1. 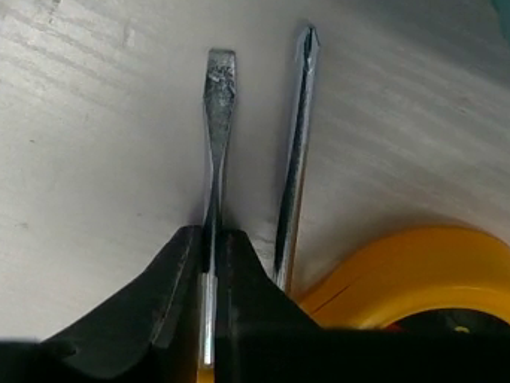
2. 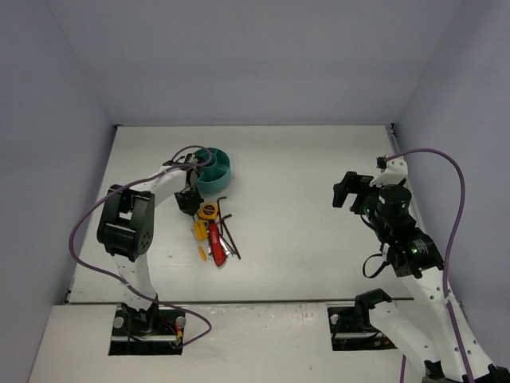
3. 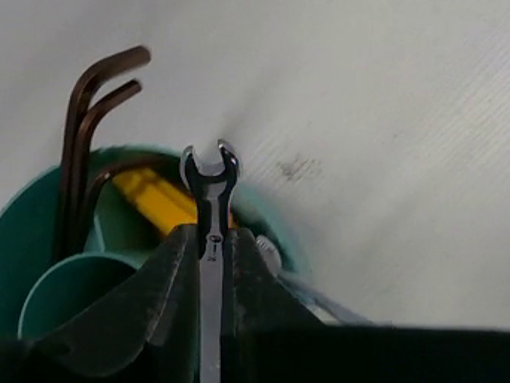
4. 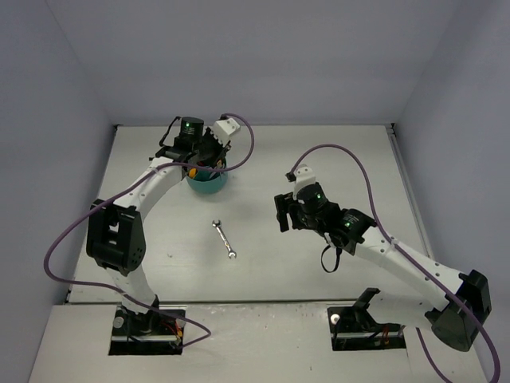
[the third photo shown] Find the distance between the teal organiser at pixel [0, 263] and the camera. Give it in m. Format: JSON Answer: {"value_m": 0.257}
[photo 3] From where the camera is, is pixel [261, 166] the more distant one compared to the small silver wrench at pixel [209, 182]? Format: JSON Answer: {"value": true}
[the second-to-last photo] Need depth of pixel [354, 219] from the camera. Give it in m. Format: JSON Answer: {"value_m": 0.313}
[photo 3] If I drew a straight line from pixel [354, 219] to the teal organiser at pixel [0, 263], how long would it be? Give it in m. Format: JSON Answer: {"value_m": 0.177}
